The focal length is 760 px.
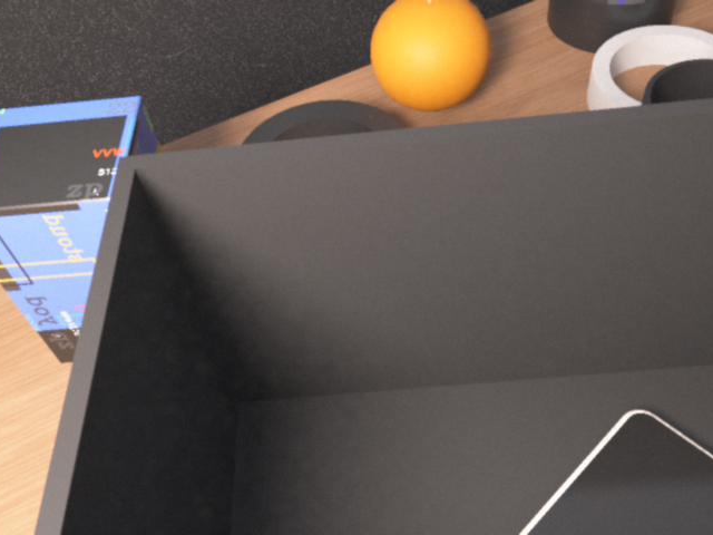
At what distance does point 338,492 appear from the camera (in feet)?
1.172

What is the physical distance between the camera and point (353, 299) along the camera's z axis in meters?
0.325

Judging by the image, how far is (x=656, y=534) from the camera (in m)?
0.324

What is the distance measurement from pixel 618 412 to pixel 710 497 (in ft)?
0.179

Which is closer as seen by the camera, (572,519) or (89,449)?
(89,449)

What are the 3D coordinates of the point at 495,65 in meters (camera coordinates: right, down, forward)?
(0.099, -0.144, 0.545)

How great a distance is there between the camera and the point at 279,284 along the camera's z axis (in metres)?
0.316

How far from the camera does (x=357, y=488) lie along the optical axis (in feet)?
1.173

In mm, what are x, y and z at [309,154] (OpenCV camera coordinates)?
(-16, -38, 259)

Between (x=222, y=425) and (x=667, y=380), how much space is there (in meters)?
0.217

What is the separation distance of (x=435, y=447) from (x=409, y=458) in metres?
0.014

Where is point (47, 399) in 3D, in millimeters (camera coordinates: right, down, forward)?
(-165, 71, 407)

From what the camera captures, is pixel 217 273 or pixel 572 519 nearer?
pixel 217 273

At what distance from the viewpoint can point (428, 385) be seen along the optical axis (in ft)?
1.263

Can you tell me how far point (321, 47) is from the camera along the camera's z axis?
848 millimetres

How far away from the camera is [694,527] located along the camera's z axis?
324mm

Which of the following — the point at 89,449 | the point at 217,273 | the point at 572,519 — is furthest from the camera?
the point at 572,519

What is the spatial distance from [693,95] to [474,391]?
0.674ft

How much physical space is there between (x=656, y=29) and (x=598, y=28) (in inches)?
1.47

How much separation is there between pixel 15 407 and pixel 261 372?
0.468 ft

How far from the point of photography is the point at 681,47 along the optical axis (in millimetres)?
514

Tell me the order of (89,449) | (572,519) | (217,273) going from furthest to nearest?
1. (572,519)
2. (217,273)
3. (89,449)
